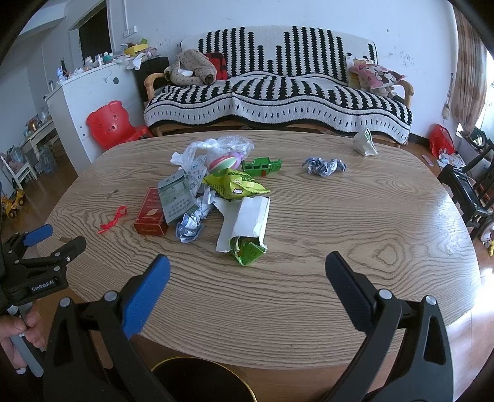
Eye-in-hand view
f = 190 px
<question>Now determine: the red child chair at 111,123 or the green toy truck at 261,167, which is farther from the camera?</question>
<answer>red child chair</answer>
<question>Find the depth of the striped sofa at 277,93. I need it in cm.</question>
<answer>84.9</answer>
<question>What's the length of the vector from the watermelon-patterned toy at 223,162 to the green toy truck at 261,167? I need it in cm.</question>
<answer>7.3</answer>
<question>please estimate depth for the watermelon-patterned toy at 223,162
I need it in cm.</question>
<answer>32.2</answer>
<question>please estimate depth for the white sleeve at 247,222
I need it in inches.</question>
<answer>9.8</answer>
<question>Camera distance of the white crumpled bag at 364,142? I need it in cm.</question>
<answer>38.3</answer>
